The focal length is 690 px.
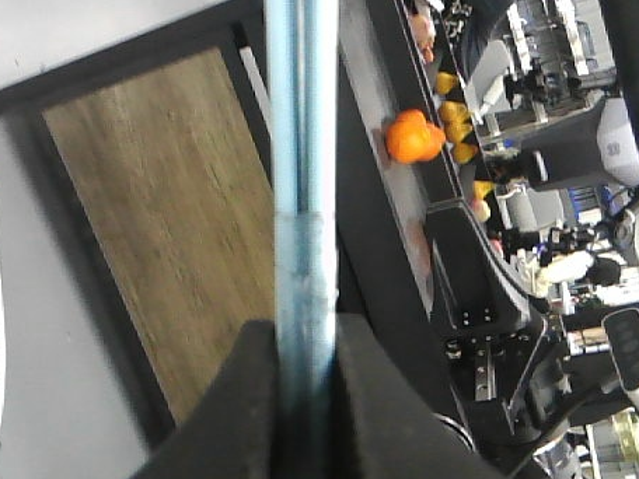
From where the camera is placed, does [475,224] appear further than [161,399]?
No

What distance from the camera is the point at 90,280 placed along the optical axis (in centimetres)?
152.0

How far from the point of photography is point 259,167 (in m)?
1.210

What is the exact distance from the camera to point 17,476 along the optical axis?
124.3 cm

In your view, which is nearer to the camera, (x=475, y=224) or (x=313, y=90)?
(x=313, y=90)

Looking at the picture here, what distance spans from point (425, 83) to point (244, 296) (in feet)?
2.536

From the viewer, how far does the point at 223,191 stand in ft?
4.116

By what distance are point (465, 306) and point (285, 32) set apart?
1.064 ft

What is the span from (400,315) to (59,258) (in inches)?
29.07

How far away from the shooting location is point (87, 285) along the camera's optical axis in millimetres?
1509

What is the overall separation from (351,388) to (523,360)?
12.90 inches

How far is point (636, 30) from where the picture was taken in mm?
1427

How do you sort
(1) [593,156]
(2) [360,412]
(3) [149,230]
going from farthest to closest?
(1) [593,156], (3) [149,230], (2) [360,412]

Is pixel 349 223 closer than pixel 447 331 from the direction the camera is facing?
No

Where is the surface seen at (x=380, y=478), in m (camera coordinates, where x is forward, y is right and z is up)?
(0.074, 0.006, -0.024)

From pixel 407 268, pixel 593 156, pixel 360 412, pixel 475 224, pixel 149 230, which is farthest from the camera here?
pixel 593 156

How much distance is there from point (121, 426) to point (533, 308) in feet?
4.241

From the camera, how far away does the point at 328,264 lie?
10.2 cm

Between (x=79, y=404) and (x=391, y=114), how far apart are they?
0.931 meters

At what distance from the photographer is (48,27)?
1.576 meters

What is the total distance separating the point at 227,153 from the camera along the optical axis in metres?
1.224

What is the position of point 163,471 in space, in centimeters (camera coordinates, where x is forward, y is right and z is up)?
(7.3, -1.6, -2.4)

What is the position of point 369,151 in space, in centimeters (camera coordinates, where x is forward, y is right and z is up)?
(107.4, 7.7, 13.7)
